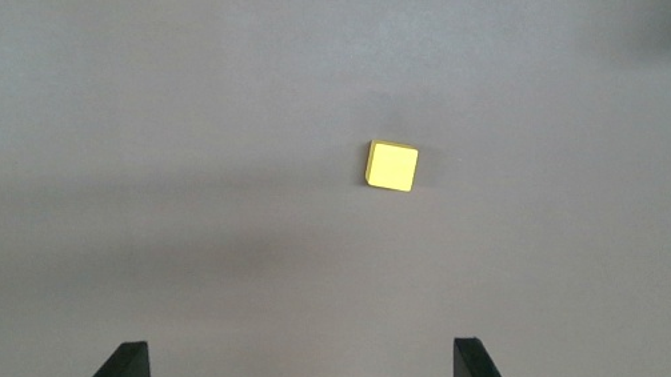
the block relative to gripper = Right by 3.1 in; up by 0.2 in; forward by 17.2 in
